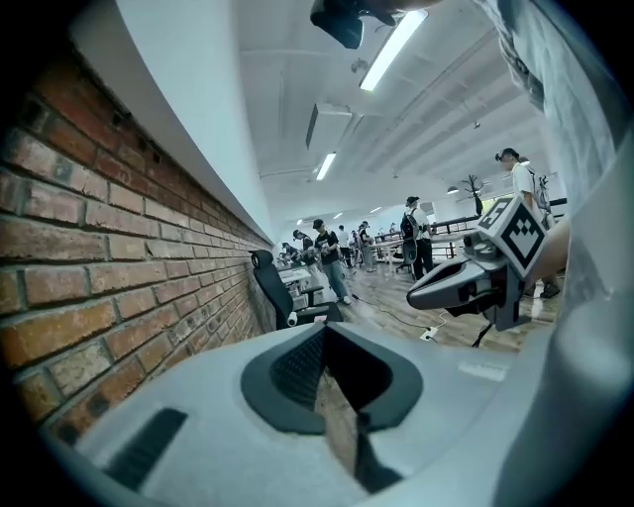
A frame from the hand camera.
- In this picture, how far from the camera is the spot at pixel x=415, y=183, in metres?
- Estimated at 4.49 m.
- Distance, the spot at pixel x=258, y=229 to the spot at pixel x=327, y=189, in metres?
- Close to 2.97 m.
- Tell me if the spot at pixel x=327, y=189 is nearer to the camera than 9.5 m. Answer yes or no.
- yes
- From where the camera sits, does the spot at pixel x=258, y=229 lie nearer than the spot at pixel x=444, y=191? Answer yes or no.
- yes
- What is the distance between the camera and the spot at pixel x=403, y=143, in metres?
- Depth: 2.94 m.
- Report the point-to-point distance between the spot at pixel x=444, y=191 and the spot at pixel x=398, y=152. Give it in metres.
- They're about 3.02 m apart.
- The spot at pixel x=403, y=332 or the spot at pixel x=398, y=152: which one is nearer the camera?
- Closer: the spot at pixel x=403, y=332
